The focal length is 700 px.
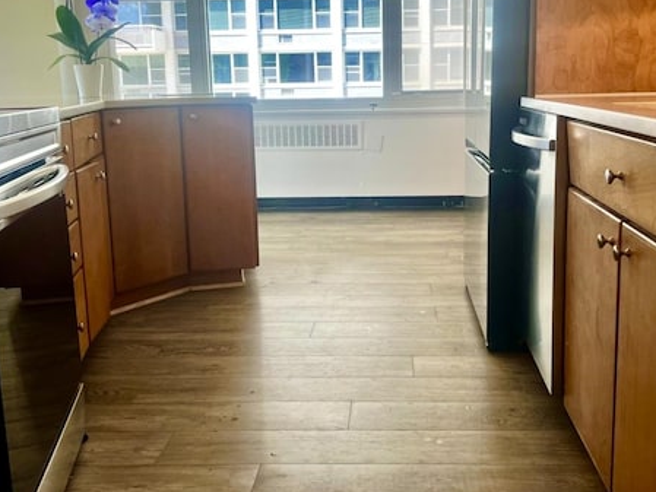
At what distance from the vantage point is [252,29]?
501 cm

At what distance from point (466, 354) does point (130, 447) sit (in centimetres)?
110

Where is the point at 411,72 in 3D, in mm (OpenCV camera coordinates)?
(596, -1244, 4901)

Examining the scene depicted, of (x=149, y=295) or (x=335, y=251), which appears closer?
(x=149, y=295)

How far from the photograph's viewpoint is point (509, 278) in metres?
2.25

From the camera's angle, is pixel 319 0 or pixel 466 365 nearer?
pixel 466 365

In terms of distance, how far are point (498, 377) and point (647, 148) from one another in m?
1.16

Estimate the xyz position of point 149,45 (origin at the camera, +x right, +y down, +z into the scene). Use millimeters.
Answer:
(-1304, -1469, 5120)

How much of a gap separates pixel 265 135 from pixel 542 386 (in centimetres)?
332

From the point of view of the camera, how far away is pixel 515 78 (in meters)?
2.10

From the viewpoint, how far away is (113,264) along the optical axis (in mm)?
2763

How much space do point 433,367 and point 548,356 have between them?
49 cm

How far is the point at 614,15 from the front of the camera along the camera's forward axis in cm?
204

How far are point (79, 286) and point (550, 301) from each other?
1.44m

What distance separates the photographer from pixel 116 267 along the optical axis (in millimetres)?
2777

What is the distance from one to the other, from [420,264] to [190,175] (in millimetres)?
1216

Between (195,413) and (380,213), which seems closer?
(195,413)

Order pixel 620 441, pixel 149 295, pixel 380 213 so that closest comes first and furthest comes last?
pixel 620 441 < pixel 149 295 < pixel 380 213

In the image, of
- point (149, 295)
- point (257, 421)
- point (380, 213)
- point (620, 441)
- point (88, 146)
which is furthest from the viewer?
point (380, 213)

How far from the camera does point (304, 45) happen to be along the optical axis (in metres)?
4.98

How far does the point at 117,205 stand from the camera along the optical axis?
108 inches

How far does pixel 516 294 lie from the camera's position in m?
2.26

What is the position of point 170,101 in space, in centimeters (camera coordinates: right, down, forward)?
(-64, -59, 283)
